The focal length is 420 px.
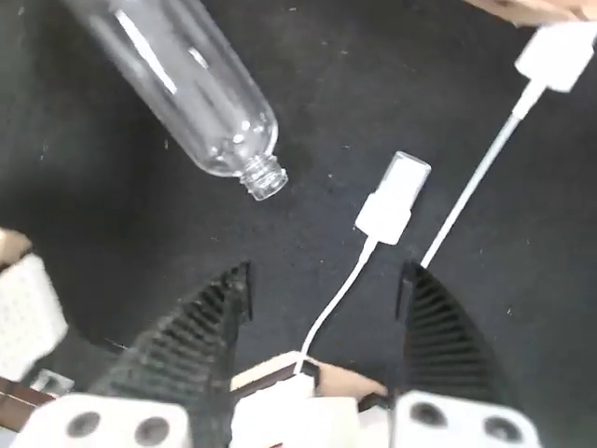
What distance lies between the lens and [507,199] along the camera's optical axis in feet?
0.69

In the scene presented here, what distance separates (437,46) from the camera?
0.609 feet

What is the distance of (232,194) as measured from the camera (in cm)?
21.9

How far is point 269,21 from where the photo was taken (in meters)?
0.19

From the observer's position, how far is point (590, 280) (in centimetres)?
22.7

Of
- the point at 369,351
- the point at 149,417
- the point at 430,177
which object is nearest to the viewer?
the point at 149,417

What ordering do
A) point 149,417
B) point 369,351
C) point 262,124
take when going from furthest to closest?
1. point 369,351
2. point 262,124
3. point 149,417

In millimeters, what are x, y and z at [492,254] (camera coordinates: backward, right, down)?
(-224, 106, 19)

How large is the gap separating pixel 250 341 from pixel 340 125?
0.455 feet

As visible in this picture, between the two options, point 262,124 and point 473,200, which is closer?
point 262,124

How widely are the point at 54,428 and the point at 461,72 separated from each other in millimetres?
193

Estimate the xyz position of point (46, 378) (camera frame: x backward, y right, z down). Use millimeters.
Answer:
(-275, -160, 104)

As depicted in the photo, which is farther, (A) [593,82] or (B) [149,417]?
(A) [593,82]

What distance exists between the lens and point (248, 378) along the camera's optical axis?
0.27m

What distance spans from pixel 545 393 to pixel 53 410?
10.94 inches

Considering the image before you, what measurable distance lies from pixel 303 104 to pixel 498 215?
0.372 ft

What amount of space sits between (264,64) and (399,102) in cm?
6.4

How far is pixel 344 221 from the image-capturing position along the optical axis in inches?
8.73

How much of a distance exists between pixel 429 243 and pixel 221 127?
0.12m

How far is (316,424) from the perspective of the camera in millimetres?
236

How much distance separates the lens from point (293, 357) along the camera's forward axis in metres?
0.26

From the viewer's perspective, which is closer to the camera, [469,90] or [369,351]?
[469,90]

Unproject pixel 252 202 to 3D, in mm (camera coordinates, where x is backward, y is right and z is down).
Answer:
(-220, -21, -8)
